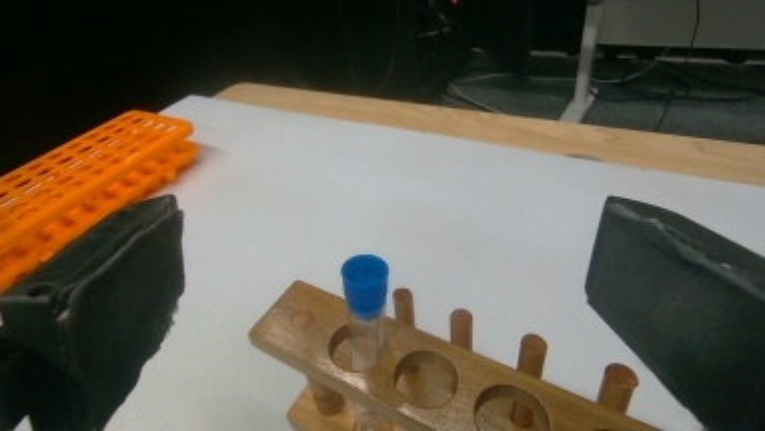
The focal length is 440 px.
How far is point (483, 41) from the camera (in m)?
1.919
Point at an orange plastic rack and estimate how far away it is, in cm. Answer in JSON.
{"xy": [35, 209], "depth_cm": 38.1}
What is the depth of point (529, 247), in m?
0.307
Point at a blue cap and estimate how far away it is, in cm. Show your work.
Pixel: (365, 267)
Endpoints: (364, 255), (364, 317)
Apparent size = 317 - 255 = 62 px
True size ≈ 2.1 cm
Distance from the camera = focal length * true size / apparent size = 440 * 2.1 / 62 = 14.9 cm
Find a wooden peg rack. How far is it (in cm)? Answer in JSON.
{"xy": [433, 385], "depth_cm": 16.3}
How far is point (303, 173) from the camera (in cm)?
44.0
